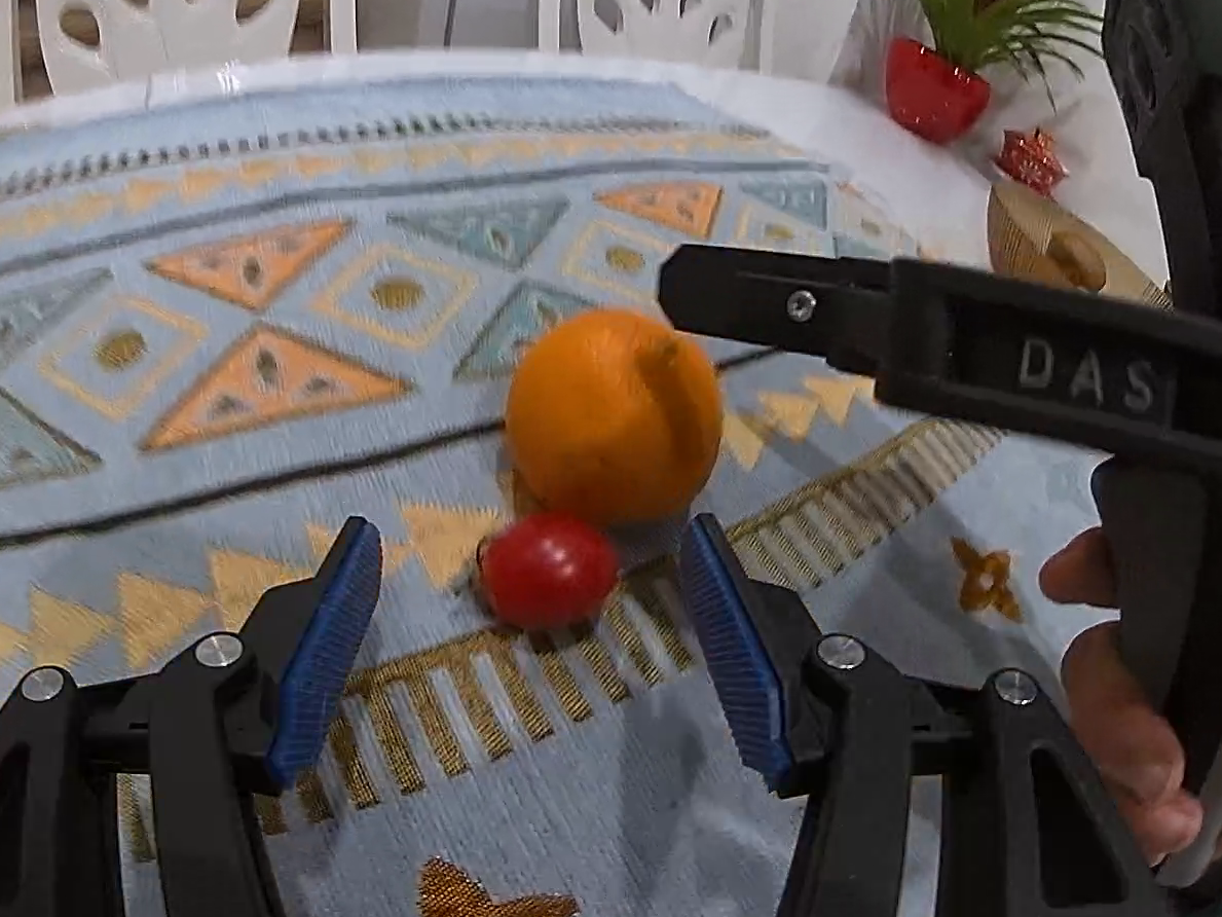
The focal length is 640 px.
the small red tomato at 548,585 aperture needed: 3.3 cm
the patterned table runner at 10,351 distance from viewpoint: 16.7 cm
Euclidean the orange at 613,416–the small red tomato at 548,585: 4.1 cm
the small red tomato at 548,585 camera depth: 13.6 cm
